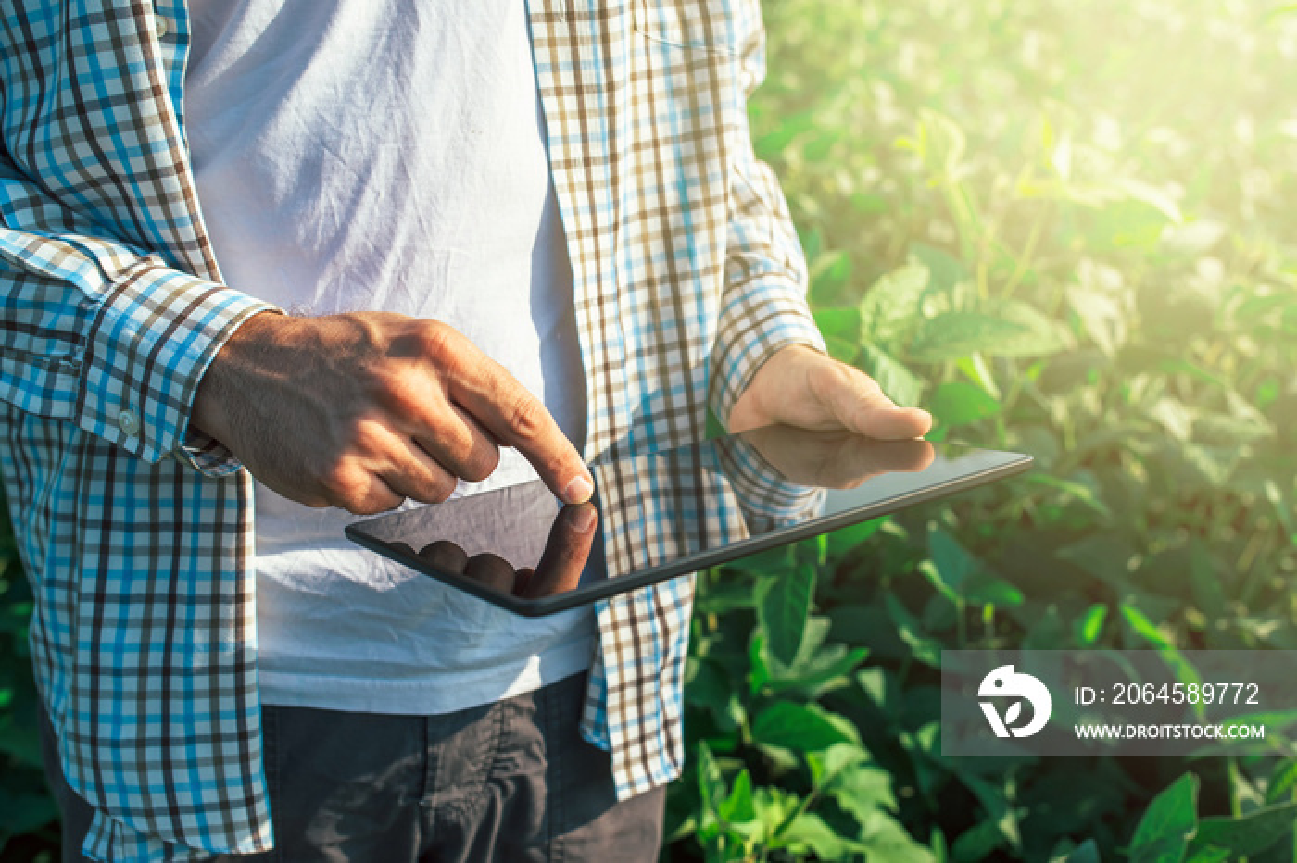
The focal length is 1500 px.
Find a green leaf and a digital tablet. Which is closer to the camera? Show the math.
Green leaf: pixel (986, 334), depth ~ 78.6 cm
Digital tablet: pixel (669, 515), depth ~ 62.1 cm
Depths: 62.1 < 78.6
Closer: digital tablet
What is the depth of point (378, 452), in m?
0.514
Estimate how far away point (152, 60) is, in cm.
55.9
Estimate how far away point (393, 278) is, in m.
0.617
